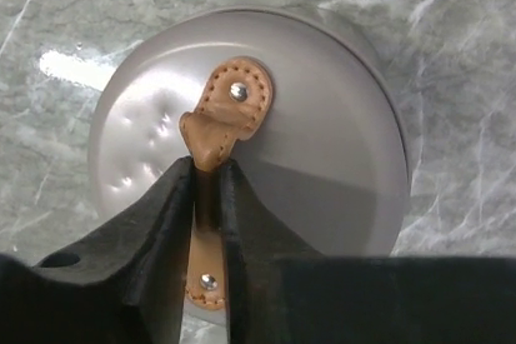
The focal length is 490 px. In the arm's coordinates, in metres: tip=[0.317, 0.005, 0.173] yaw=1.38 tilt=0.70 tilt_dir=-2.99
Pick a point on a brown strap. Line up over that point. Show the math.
Brown strap: pixel (234, 104)
Spot straight below the gripper: (205, 169)
Error right in the picture ≈ 0.009 m
Error up in the picture ≈ 0.021 m
Picture right, in the arm's axes = (cos(yaw), sin(yaw)) = (cos(1.38), sin(1.38)) = (0.190, 0.982)
Picture up, in the arm's axes = (-sin(yaw), cos(yaw)) = (-0.982, 0.190)
Move = error right * picture right + error up * picture up = 0.009 * (0.190, 0.982) + 0.021 * (-0.982, 0.190) = (-0.019, 0.013) m
Target = tip + move = (0.317, 0.005) + (-0.019, 0.013) = (0.298, 0.018) m
Length of the move = sqrt((-0.019)^2 + 0.013^2) = 0.023 m
Already lined up (within 0.02 m)? 0.023 >= 0.02, so no
